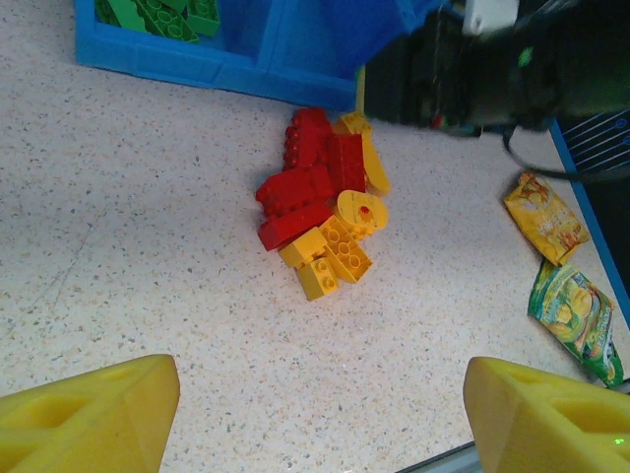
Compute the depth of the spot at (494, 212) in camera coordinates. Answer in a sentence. Its depth is about 56.1 centimeters.
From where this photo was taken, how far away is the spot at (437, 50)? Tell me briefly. Somewhere near 22.0 centimeters.
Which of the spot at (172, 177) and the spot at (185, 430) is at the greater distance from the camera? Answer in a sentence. The spot at (172, 177) is the farther one.
